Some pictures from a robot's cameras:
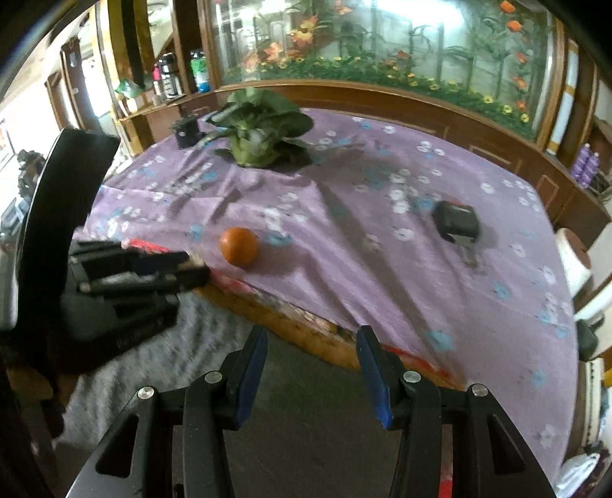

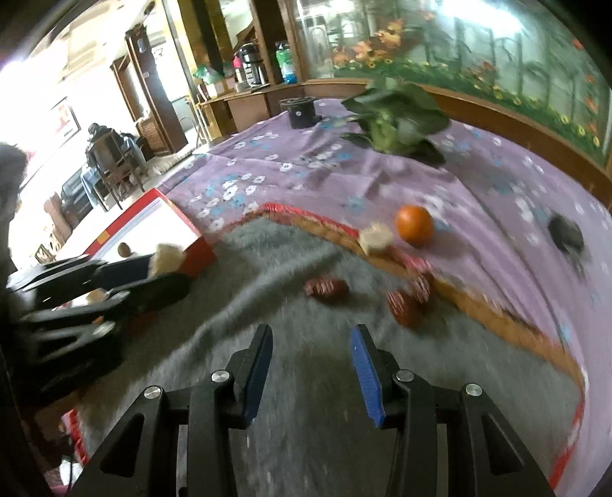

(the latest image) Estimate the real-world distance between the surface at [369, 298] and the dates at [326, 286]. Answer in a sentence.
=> A straight line from the surface at [369, 298] to the dates at [326, 286] would be 3.2 cm long.
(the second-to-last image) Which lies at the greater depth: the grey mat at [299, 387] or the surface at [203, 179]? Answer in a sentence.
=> Between the grey mat at [299, 387] and the surface at [203, 179], the greater distance from the camera belongs to the surface at [203, 179].
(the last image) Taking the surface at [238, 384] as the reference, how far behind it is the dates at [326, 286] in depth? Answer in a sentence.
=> The camera's distance to the dates at [326, 286] is greater than its distance to the surface at [238, 384] by 9.7 cm.
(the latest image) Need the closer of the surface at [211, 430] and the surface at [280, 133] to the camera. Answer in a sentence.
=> Between the surface at [280, 133] and the surface at [211, 430], the nearer to the camera turns out to be the surface at [211, 430].
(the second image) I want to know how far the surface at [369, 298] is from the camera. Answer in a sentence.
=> By my estimate, the surface at [369, 298] is 16.6 cm from the camera.
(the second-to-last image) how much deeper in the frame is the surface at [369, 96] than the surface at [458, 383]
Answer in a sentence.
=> The front-to-back separation from the surface at [458, 383] back to the surface at [369, 96] is 69.2 cm.
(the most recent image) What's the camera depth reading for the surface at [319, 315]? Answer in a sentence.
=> Along the camera's viewing axis, the surface at [319, 315] is 16.7 cm out.
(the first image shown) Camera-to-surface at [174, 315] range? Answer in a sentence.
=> Seen from the camera, the surface at [174, 315] lies at a depth of 11.3 cm.
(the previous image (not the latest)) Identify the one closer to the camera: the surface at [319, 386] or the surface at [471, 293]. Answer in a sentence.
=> When the surface at [319, 386] and the surface at [471, 293] are compared by distance to the camera, the closer is the surface at [319, 386].
